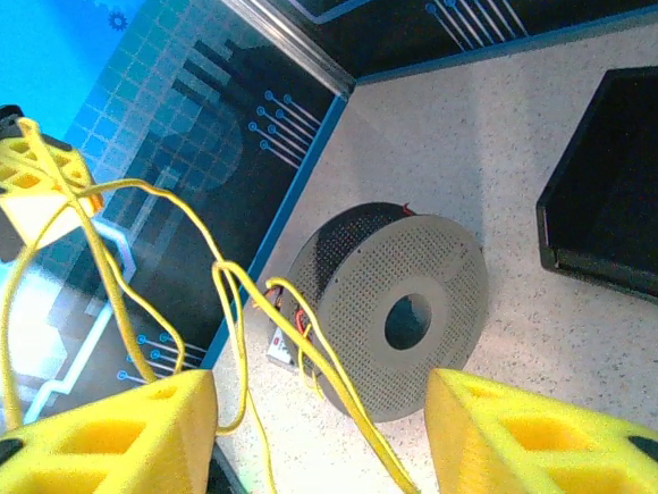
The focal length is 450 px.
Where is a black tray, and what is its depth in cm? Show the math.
Pixel: (605, 207)
Opposite edges: (605, 75), (605, 284)
Size in the image = 284 - 75 = 209 px
True size ≈ 18.4 cm
Distance from the camera = focal length × true size / size in the image = 450 × 18.4 / 209 = 39.6 cm
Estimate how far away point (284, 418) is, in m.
0.624
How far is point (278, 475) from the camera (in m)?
0.581
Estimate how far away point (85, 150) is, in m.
0.743
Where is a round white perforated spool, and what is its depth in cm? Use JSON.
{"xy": [427, 256], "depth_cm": 39.3}
